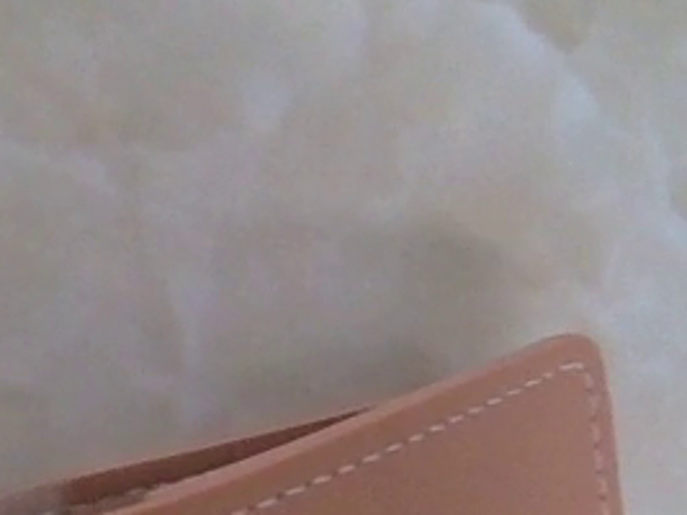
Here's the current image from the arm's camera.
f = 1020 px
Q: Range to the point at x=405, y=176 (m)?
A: Roughly 0.121 meters.
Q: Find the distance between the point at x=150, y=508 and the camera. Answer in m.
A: Somewhere near 0.079 meters.
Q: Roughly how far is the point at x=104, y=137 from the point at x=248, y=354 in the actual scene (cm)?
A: I get 2.7 centimeters.
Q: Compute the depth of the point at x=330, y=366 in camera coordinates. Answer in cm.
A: Estimated at 11.4 centimeters.
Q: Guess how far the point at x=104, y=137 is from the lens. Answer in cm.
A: Looks like 9.9 centimeters.
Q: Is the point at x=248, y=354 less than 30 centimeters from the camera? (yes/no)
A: Yes
